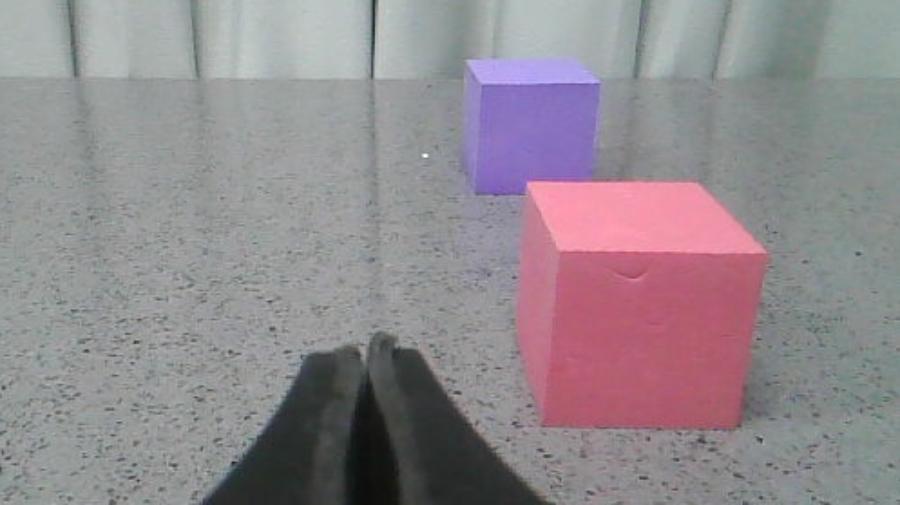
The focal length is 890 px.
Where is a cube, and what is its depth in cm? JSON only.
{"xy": [640, 276], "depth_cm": 25.6}
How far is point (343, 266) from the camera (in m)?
0.388
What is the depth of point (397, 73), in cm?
72.9
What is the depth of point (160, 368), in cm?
31.1
